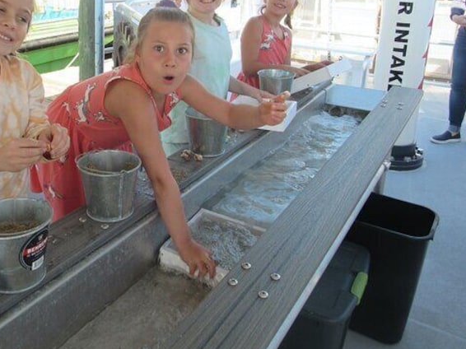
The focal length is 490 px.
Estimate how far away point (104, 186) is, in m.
1.372
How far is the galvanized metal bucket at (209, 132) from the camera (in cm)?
189.9
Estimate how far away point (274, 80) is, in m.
2.594
